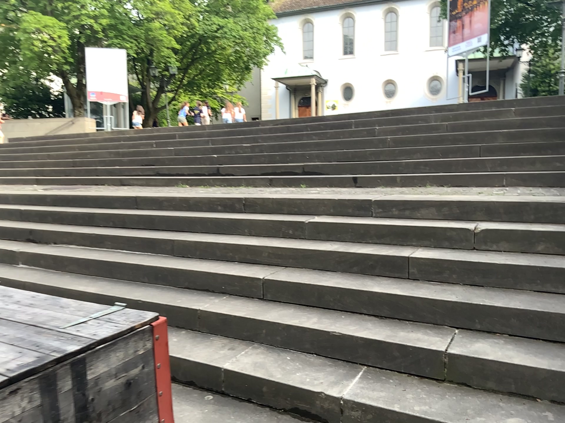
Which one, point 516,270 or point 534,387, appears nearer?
point 534,387

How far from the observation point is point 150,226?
4.27 m

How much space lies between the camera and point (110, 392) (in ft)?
4.63

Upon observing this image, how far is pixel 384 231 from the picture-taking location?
3271 mm

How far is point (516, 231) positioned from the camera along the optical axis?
9.36ft

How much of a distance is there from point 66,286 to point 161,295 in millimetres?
1008

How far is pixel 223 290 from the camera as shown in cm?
313

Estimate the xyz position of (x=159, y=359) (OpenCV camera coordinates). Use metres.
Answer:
(-0.40, 0.49, 1.58)

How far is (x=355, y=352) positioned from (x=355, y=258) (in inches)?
31.7

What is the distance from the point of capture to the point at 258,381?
2.31 metres

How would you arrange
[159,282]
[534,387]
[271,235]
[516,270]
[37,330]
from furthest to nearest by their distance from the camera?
[271,235] > [159,282] > [516,270] > [534,387] > [37,330]

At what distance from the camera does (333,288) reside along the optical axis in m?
2.85

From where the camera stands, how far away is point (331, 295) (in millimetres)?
2807

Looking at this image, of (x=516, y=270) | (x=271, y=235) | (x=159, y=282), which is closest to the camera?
(x=516, y=270)

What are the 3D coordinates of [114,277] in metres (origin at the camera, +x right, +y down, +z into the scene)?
(-1.24, 0.50, 3.57)

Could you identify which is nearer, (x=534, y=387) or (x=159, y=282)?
(x=534, y=387)

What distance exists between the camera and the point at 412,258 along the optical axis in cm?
290

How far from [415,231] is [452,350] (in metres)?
1.11

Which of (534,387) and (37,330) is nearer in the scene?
(37,330)

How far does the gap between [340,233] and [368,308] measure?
858 millimetres

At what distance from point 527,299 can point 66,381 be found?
2096 mm

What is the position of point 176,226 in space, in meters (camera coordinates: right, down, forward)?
(-0.89, 0.13, 4.15)

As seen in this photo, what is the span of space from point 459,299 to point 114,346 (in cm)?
176
